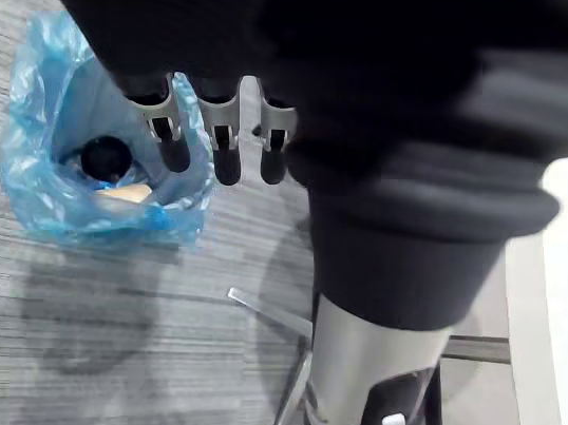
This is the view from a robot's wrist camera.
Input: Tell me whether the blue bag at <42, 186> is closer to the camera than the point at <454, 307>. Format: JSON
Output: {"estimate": false}
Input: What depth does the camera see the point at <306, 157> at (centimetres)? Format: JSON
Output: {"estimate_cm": 6.5}
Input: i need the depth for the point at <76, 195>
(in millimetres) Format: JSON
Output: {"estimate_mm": 290}
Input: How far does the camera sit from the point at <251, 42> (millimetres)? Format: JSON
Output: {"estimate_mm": 62}
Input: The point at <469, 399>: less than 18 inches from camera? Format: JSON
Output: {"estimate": false}
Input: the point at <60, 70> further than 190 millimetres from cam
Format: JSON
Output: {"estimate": true}
